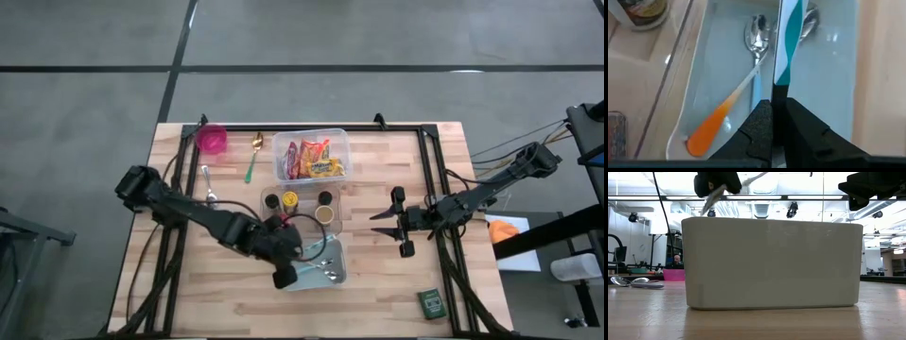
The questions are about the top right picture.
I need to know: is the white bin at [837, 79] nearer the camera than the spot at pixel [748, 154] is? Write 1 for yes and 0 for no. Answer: 0
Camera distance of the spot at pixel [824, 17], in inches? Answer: ~10.0 in.
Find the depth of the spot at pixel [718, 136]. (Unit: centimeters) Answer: ~23.9 cm.
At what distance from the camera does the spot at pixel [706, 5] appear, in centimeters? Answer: ~20.9 cm.
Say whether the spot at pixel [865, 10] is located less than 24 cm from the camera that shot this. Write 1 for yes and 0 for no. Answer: 0
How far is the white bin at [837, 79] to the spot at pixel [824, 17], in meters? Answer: ~0.072 m.
